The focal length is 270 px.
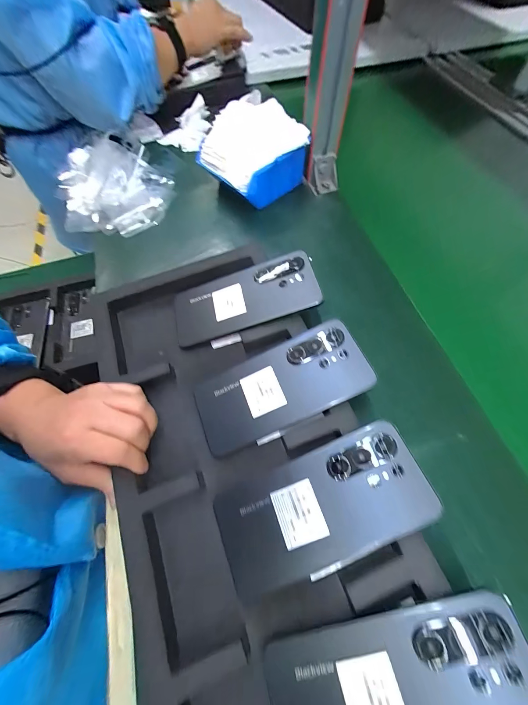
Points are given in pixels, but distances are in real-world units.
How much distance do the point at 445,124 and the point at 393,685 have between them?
4.124ft

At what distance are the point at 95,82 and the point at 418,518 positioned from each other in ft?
2.49

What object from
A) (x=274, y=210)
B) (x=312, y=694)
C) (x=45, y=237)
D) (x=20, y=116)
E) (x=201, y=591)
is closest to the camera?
(x=312, y=694)

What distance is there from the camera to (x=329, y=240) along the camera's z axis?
1.449ft

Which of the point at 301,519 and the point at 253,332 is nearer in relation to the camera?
the point at 301,519

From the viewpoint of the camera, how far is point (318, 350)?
0.27m

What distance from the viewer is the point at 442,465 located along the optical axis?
0.26 meters

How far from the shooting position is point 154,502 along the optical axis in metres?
0.23

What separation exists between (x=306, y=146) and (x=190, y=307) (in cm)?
29.3

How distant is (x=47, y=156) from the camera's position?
0.64 m

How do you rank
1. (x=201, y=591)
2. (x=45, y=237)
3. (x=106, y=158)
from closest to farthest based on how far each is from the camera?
(x=201, y=591)
(x=106, y=158)
(x=45, y=237)

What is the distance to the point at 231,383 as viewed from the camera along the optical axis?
0.28 metres

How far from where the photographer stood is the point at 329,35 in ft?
0.98

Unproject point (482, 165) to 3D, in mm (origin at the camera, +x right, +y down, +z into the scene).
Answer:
(762, -652, 952)

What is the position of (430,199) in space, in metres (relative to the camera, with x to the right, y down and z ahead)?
(0.673, -0.615, 1.100)

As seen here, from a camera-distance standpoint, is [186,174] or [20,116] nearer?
[186,174]

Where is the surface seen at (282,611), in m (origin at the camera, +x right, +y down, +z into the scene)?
(0.014, 0.194, 0.205)

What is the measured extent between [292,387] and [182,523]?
0.15 m

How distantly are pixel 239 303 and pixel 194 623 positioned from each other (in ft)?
0.93

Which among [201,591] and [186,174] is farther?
[186,174]

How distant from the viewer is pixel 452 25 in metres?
0.80

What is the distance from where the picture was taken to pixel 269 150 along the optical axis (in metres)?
0.48

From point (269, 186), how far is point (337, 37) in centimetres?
16.3
